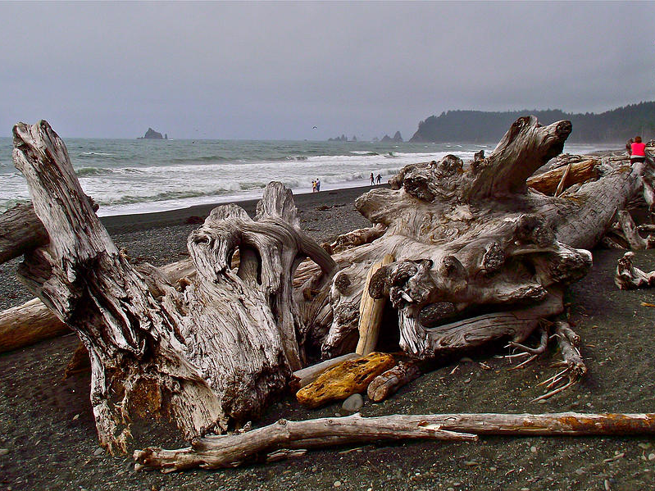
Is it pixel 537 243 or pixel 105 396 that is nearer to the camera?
pixel 105 396

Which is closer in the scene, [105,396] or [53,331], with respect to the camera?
[105,396]

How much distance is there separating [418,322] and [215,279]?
1699 millimetres

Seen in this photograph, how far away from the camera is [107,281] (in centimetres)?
339

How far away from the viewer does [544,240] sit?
12.0 ft

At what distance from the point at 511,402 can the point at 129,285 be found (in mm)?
2726

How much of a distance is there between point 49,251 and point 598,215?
6.14 metres

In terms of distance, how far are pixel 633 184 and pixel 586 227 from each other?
1.91 m

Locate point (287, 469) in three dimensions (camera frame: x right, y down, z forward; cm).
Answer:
(-21, 119, 247)

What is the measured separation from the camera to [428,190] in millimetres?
4911

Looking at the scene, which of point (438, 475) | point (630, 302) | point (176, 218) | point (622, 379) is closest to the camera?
point (438, 475)

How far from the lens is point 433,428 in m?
2.40

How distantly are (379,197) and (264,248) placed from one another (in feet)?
5.35

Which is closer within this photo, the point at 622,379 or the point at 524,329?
the point at 622,379

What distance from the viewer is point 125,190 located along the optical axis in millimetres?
20276

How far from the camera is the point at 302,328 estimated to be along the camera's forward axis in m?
3.96

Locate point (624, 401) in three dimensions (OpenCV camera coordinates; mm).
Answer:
(1631, 856, 2525)

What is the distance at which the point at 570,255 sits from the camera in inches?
142

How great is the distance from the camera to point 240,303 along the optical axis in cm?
364

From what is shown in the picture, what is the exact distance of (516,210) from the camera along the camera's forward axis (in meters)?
4.81

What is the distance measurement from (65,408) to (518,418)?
3.15 metres

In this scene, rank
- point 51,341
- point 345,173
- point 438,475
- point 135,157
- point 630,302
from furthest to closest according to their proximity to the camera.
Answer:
point 135,157 > point 345,173 > point 51,341 > point 630,302 > point 438,475

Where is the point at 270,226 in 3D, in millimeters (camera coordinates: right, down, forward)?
(-566, -189, 4639)
